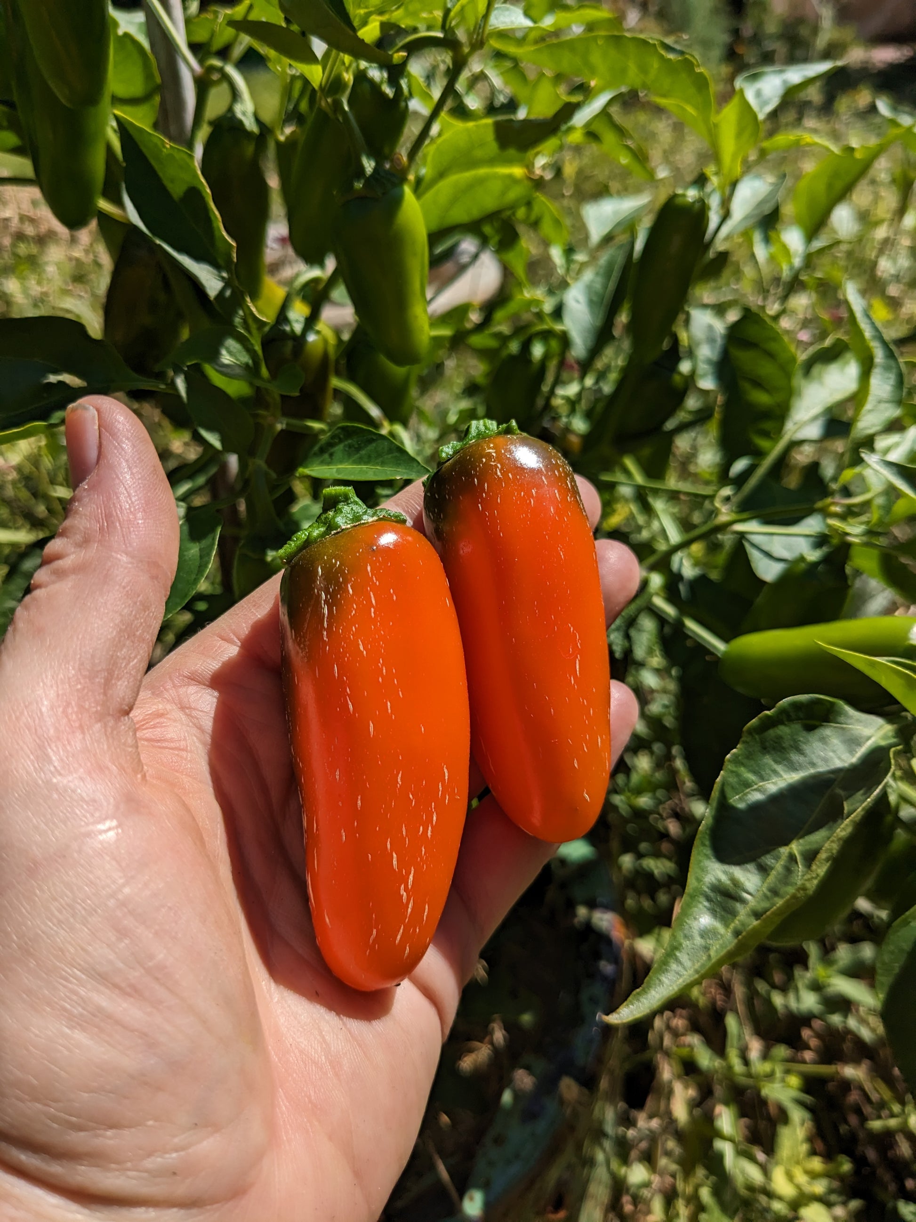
Input: Need depth of the green leaf near (768, 835) from the camera. Use centimetres.
Output: 23.7 cm
